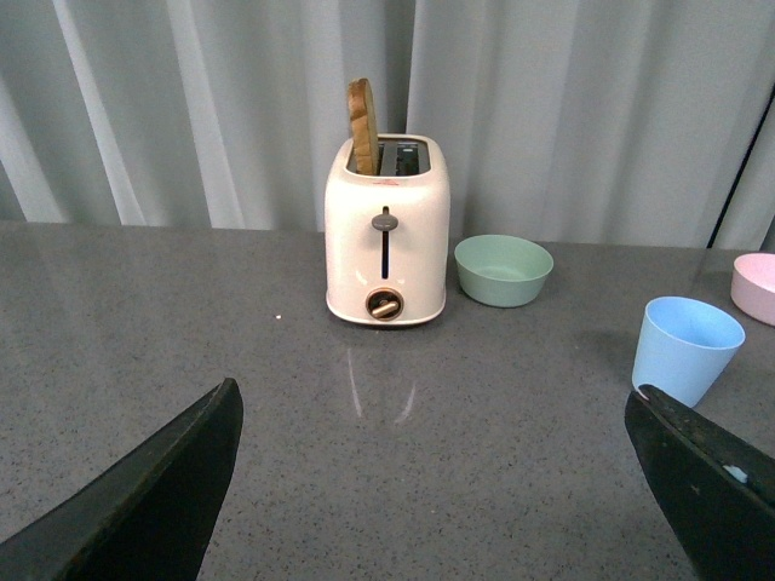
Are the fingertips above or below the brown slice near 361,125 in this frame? below
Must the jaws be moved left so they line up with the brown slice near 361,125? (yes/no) yes
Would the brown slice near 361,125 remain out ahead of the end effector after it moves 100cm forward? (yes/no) no
